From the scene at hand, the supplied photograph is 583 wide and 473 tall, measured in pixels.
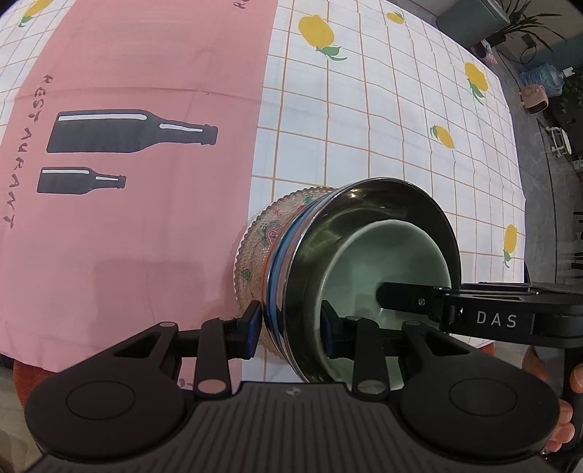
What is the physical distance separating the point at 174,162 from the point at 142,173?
31 mm

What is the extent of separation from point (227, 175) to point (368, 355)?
19.5cm

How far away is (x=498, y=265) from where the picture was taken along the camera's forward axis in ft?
1.16

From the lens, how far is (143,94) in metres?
0.20

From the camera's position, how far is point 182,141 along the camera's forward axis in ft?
0.71

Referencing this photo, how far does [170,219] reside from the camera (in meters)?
0.21

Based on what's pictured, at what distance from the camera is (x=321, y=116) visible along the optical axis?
0.849 feet

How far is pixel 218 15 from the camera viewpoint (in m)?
0.23

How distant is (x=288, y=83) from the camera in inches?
9.80

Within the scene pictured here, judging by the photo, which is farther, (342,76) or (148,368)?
(342,76)

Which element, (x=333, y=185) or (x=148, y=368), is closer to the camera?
(x=148, y=368)

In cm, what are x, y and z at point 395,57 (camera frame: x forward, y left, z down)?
(30.2, -14.8, -26.5)

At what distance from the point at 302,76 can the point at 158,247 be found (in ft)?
0.74

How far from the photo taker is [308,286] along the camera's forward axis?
0.13 m

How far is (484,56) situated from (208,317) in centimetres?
185.8

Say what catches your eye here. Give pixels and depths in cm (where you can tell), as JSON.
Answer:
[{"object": "pale green bowl", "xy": [386, 262], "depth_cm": 16.6}, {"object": "clear glass plate", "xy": [266, 233]}, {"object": "steel bowl", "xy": [349, 214]}, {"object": "pink bottle-print strip", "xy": [127, 91], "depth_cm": 19.8}, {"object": "white checked lemon-print cloth", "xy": [364, 109], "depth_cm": 27.6}]

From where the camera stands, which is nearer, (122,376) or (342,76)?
(122,376)

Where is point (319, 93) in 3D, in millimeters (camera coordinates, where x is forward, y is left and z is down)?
(259, -29, -160)
